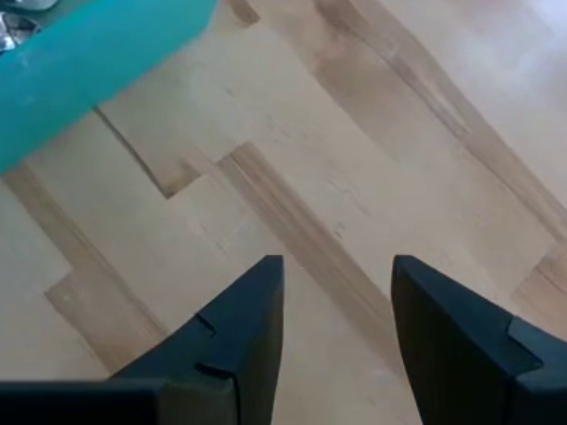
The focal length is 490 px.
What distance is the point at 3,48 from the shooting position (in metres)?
0.187

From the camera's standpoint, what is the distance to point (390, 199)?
0.711ft

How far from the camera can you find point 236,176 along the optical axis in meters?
0.208

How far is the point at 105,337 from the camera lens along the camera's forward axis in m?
0.185

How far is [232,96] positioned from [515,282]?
15.3 centimetres

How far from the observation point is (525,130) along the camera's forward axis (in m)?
0.238

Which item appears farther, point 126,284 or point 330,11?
point 330,11

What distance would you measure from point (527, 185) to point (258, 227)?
0.435ft

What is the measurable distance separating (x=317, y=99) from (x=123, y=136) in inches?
3.43

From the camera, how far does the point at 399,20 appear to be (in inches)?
9.52

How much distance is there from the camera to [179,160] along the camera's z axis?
20.6 centimetres

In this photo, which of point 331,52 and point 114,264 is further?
point 331,52

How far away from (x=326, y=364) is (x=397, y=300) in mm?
105

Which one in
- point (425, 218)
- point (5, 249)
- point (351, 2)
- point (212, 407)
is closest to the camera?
point (212, 407)

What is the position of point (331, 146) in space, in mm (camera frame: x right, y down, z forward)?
(22, -30, 219)

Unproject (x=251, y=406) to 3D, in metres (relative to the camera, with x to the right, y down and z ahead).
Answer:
(-0.005, 0.028, 0.071)

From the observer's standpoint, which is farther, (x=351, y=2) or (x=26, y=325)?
(x=351, y=2)

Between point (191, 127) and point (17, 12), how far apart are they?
0.086m

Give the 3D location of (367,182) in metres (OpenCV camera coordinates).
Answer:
(0.038, -0.013, 0.217)

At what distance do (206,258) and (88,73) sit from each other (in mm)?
82

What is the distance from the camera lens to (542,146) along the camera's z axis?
0.236m

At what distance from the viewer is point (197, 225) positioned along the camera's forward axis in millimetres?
200

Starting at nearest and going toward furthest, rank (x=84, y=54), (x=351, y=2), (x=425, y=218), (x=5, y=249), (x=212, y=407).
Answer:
(x=212, y=407), (x=84, y=54), (x=5, y=249), (x=425, y=218), (x=351, y=2)
